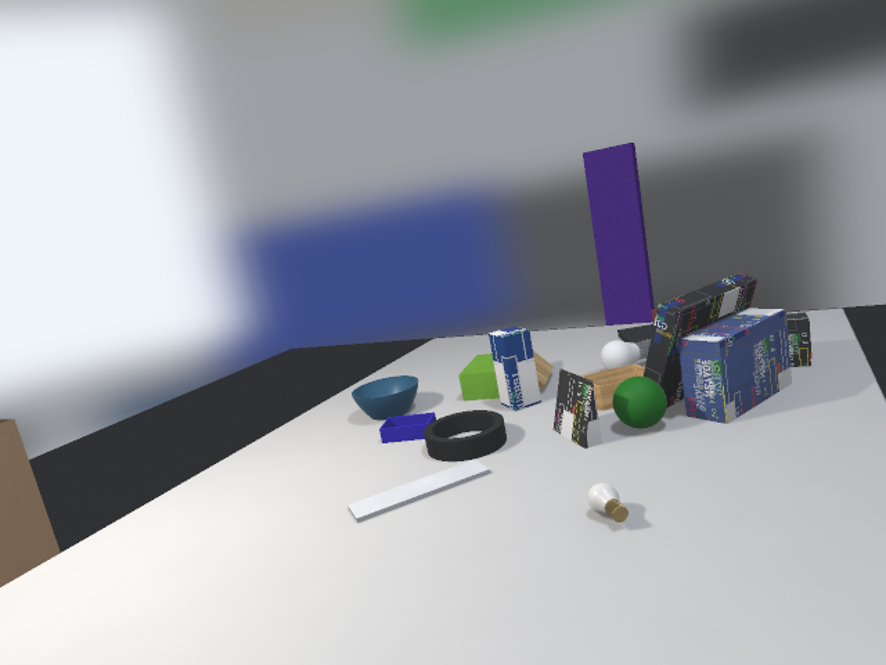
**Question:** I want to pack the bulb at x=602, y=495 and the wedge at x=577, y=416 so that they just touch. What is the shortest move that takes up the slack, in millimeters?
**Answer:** 122 mm

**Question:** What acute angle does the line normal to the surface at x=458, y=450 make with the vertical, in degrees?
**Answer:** 90 degrees

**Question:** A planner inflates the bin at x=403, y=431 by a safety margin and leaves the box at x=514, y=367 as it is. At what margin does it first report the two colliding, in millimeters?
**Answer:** 96 mm

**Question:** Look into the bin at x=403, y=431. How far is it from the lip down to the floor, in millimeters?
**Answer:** 17 mm

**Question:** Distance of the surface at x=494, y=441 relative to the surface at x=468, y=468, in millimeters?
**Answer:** 57 mm

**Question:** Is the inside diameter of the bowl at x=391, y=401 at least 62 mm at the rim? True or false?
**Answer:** true

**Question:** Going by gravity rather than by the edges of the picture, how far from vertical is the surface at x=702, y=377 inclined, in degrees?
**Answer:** 0 degrees

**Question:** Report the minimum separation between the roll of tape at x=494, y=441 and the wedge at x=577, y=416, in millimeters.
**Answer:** 55 mm

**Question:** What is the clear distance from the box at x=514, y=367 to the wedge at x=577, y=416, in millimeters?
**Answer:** 90 mm

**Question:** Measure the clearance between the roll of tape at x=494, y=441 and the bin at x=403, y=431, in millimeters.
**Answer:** 11 mm

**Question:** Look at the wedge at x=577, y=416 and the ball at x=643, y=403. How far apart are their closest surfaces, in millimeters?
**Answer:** 28 mm

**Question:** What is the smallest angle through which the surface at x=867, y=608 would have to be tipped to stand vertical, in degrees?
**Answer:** 90 degrees

